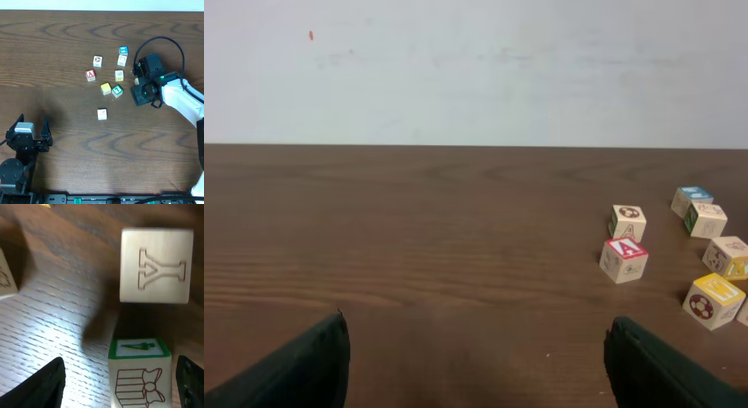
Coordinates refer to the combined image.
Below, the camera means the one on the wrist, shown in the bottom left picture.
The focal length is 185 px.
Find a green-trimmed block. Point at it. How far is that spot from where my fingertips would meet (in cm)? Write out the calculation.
Where the fingertips would meet: pixel (116, 372), depth ~ 9.5 cm
Green-trimmed block: pixel (140, 374), depth ~ 8.6 cm
Forward = object depth - fingertip depth = 8.6 - 9.5 = -0.9 cm
Right of the fingertips ~ 1.1 cm
Down from the fingertips ~ -0.2 cm
Distance = sqrt(forward**2 + right**2 + down**2) = sqrt((-0.9)**2 + 1.1**2 + (-0.2)**2) = 1.4 cm
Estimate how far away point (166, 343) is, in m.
0.113
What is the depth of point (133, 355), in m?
0.089
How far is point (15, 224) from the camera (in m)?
0.104
